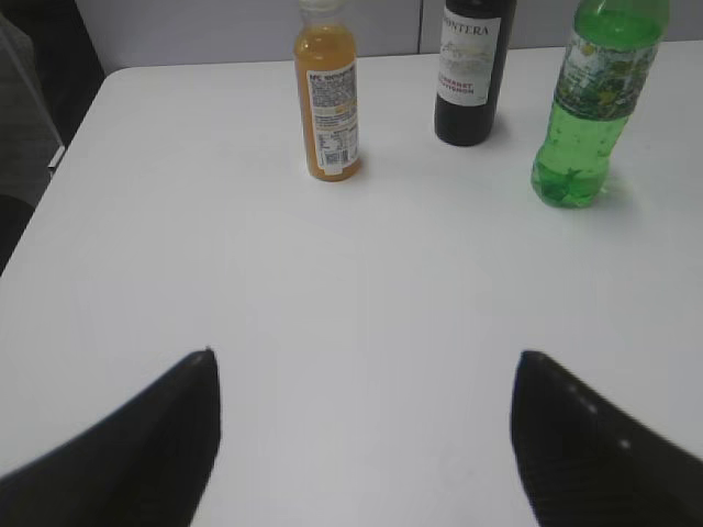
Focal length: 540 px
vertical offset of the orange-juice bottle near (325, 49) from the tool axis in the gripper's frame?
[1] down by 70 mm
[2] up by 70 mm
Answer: 2
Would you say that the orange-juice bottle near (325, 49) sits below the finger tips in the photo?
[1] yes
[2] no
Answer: 2
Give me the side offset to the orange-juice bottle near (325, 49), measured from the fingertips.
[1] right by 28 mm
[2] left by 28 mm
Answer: 2
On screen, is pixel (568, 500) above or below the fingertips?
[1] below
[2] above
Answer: 1
